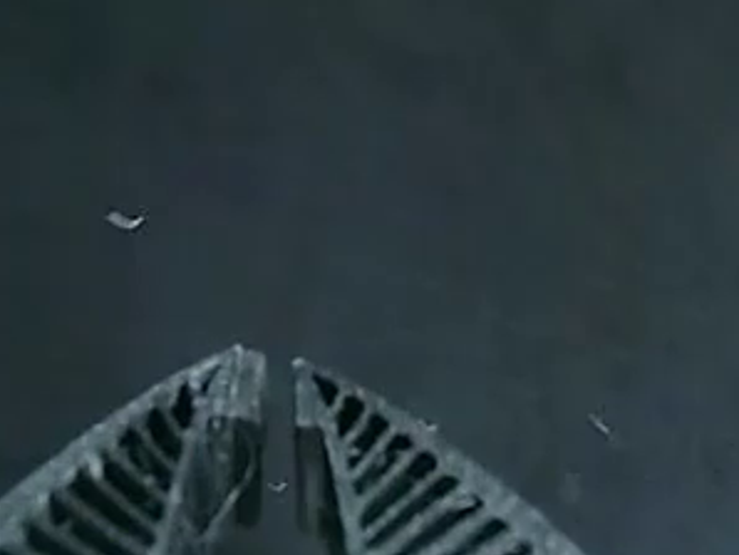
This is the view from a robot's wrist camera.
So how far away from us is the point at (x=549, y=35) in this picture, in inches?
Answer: Approximately 12.0 inches
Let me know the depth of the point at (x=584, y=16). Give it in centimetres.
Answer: Approximately 30.6 centimetres
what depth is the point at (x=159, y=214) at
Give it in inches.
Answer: Approximately 11.3 inches
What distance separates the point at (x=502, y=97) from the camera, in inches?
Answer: Approximately 11.8 inches
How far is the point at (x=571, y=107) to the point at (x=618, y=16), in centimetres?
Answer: Approximately 3.0 centimetres
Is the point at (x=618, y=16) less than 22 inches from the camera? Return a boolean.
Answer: True
